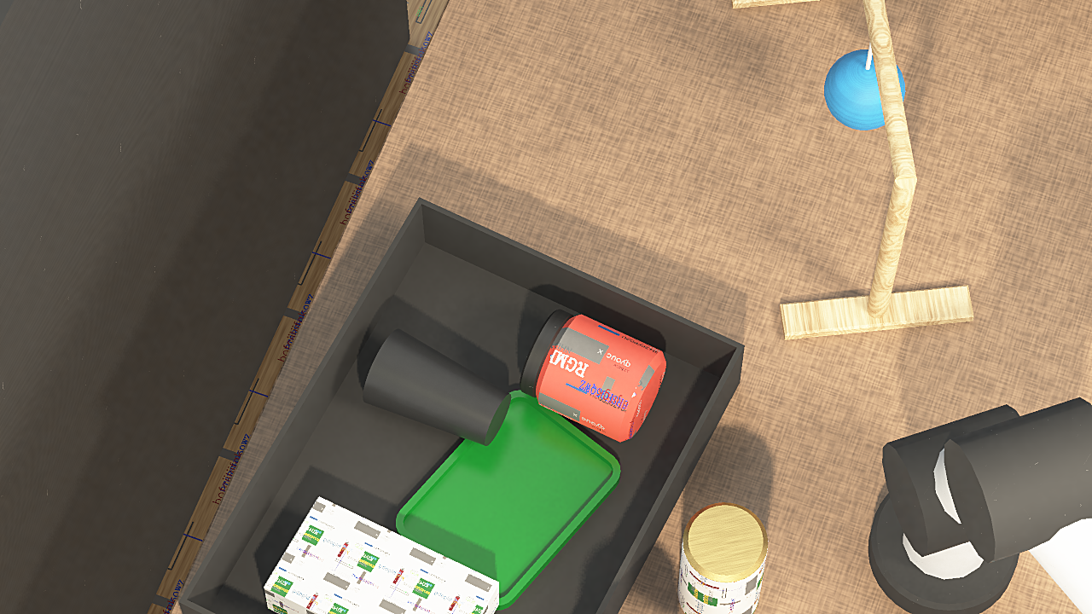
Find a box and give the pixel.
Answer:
(370, 572)

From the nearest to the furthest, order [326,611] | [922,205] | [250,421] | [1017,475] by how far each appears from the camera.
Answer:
[1017,475] < [326,611] < [922,205] < [250,421]

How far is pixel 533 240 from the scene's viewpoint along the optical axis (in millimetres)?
2592

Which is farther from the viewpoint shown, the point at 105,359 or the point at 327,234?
the point at 327,234

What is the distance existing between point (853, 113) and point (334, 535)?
21.36 inches

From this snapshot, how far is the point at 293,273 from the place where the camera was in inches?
135.98

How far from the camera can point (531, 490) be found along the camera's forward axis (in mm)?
2488

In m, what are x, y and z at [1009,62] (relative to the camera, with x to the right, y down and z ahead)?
(0.407, -0.215, 2.664)

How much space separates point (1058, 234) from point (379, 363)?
0.60 metres

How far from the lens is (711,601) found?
2.38 metres

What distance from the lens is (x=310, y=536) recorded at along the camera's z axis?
2.42m

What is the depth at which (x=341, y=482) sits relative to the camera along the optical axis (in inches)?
98.24

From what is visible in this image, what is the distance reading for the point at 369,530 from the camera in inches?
95.35

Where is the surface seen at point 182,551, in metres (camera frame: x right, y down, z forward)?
(-0.401, 0.270, 3.353)

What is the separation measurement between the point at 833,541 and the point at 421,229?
1.425 ft

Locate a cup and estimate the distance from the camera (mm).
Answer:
[434, 390], 2464 mm

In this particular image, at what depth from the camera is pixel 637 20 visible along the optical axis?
8.807 feet

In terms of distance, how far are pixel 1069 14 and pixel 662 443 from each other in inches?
21.67

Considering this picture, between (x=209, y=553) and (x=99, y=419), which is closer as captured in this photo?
(x=209, y=553)
